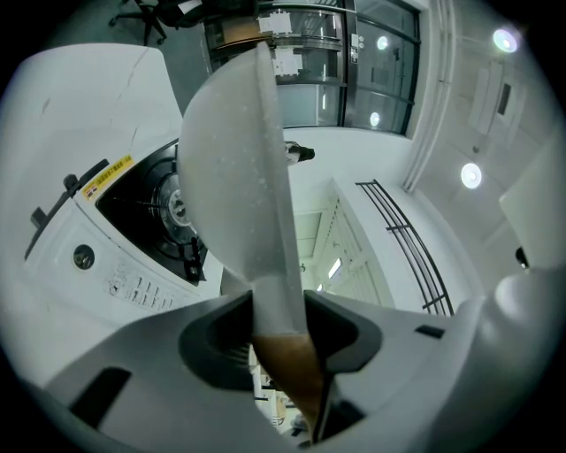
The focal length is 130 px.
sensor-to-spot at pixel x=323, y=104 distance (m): 2.0
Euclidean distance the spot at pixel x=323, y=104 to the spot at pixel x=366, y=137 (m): 1.1
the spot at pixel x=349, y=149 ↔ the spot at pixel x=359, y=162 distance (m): 0.4
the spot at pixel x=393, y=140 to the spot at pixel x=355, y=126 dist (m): 1.0
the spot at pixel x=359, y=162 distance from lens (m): 2.7
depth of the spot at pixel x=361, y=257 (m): 2.2
